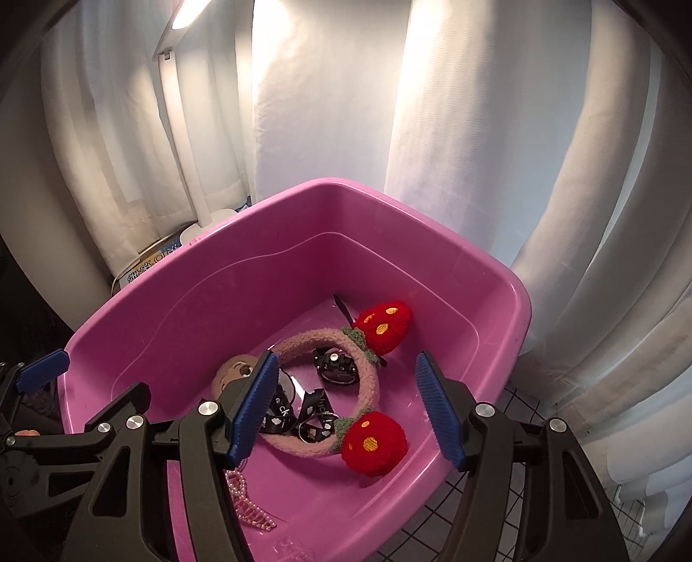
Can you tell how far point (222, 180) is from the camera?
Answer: Around 0.490 metres.
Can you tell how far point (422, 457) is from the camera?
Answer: Around 0.123 metres.
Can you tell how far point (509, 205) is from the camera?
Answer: Around 0.191 metres.
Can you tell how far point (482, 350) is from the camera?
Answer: Around 0.193 metres.
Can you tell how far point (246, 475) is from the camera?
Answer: Around 0.241 metres.
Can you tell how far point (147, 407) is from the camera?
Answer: Around 0.111 metres.
